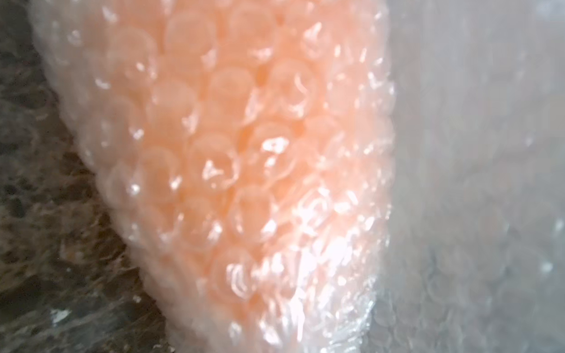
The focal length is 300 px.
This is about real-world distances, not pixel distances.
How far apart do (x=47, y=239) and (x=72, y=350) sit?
0.119ft

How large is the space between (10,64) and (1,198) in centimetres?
3.9

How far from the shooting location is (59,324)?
9.3cm

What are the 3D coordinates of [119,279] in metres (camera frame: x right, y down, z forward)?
(-0.060, 0.036, 0.107)

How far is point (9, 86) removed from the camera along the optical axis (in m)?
0.094

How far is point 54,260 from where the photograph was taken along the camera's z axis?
0.095m

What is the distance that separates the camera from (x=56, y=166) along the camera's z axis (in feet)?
0.324

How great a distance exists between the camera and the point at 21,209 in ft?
0.298

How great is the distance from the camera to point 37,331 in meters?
0.089

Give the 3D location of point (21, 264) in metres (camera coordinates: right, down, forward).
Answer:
(-0.081, 0.026, 0.089)

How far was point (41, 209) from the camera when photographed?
94 millimetres

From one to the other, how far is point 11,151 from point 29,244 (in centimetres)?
2.7

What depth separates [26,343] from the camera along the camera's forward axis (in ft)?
0.284

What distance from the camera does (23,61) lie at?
97 millimetres

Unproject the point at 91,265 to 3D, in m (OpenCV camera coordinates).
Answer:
(-0.067, 0.029, 0.101)
